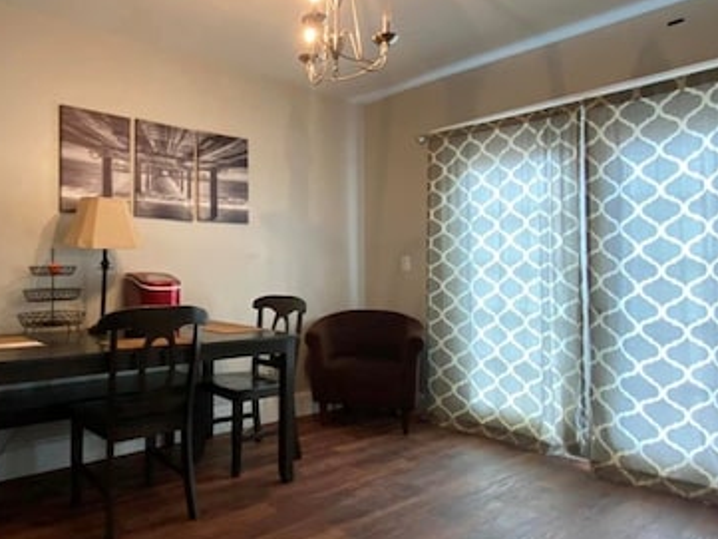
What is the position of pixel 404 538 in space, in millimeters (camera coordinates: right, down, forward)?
(158, 1090, 2167)

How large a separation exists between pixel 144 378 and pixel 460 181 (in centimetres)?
256

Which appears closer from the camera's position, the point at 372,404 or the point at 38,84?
the point at 38,84

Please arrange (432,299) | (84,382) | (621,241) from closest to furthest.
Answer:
(84,382) → (621,241) → (432,299)

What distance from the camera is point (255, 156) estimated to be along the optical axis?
3563 mm

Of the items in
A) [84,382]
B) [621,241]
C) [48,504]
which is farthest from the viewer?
[621,241]

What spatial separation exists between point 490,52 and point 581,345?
1.92 m

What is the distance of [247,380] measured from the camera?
291 centimetres

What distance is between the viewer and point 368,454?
312cm

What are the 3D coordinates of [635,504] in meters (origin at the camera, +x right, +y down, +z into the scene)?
(1.25, 1.11, 2.73)

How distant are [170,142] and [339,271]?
1.71 m

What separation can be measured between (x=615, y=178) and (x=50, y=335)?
3.09 m

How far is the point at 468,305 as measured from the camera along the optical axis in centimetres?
370

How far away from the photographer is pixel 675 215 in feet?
9.61

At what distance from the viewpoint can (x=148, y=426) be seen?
203 cm

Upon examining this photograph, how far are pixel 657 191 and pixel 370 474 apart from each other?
2081 mm

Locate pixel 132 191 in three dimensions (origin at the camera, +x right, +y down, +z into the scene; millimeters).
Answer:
(-1377, -468, 2879)

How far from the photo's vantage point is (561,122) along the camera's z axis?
3313 mm

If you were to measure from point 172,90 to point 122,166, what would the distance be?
0.63m

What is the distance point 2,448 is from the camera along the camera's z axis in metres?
2.30

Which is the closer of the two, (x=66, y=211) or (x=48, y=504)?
(x=48, y=504)

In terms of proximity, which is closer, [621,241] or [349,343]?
[621,241]

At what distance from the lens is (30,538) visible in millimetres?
1853
